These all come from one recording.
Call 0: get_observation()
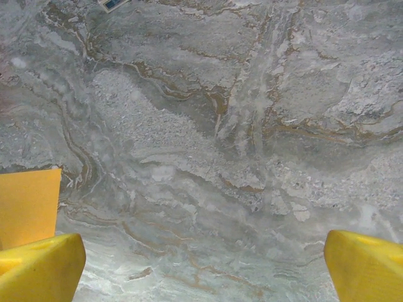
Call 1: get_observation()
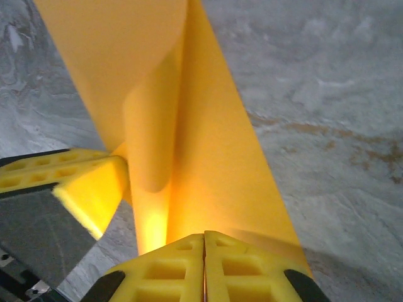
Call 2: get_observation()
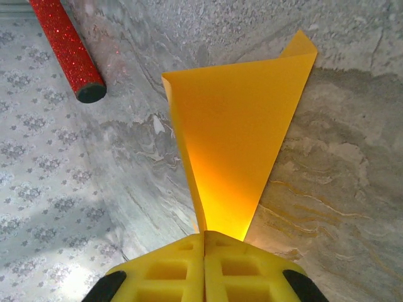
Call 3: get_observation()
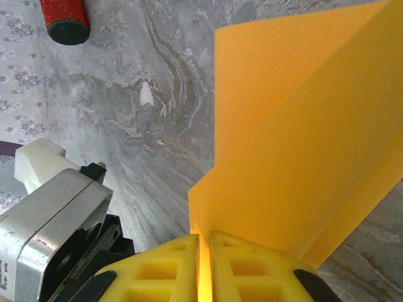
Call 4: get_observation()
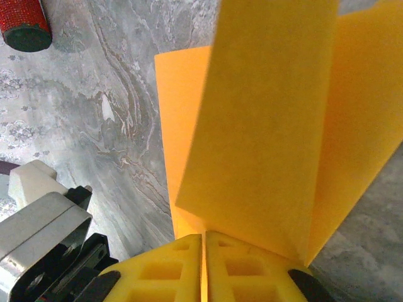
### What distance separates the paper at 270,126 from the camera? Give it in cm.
6.0

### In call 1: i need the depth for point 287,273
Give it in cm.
6.2

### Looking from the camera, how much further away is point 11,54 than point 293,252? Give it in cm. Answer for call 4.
49.8

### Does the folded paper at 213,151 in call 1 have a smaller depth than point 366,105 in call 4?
no

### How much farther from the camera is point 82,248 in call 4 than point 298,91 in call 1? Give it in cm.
9.4

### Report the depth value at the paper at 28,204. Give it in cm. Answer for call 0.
27.3

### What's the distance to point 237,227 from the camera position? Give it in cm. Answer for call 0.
20.5

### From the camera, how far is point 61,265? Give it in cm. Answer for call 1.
11.8

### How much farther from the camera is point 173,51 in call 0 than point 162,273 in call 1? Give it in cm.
19.0

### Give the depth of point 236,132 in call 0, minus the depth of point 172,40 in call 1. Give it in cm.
12.8

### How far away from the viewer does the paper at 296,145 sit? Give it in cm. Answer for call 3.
6.9

